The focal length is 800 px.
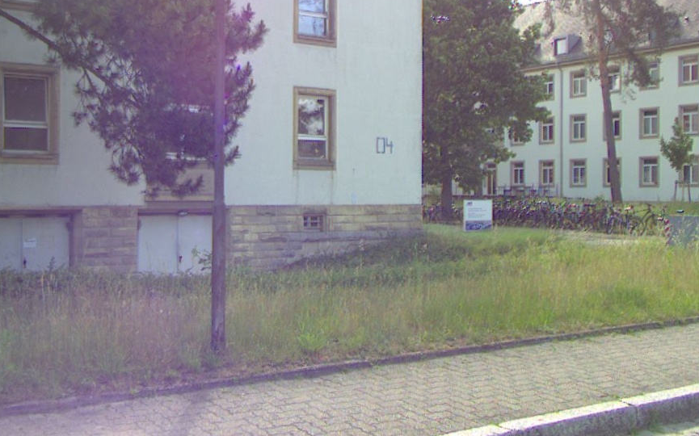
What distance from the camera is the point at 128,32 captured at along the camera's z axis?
8.69m

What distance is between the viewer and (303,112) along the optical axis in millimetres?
26520

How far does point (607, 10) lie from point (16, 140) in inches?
1777

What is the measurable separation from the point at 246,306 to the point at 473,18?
3564 centimetres

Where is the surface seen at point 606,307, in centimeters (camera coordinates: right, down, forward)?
(270, 91, 926)

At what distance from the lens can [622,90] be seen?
6550cm

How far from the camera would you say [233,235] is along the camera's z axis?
2137 centimetres

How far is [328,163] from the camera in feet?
76.6

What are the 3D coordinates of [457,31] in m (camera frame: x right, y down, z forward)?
(4.84, -8.32, 37.97)

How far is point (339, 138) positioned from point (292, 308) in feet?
52.7

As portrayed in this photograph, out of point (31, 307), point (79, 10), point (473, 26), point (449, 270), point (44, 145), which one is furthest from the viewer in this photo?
point (473, 26)

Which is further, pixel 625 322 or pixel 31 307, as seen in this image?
pixel 625 322

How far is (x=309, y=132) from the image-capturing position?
908 inches

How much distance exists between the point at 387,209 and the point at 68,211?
1005 cm

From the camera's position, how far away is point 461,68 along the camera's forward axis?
37.0 m

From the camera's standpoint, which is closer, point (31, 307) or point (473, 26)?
point (31, 307)

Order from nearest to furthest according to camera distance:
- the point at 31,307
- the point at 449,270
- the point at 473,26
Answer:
the point at 31,307, the point at 449,270, the point at 473,26

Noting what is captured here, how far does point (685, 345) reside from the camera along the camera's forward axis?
793cm

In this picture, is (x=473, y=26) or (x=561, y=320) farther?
(x=473, y=26)

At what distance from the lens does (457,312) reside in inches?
332

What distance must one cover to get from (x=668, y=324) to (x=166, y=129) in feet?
23.4

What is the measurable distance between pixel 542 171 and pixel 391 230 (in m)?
48.8

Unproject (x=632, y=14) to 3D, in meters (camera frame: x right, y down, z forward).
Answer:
(17.33, -12.37, 53.16)
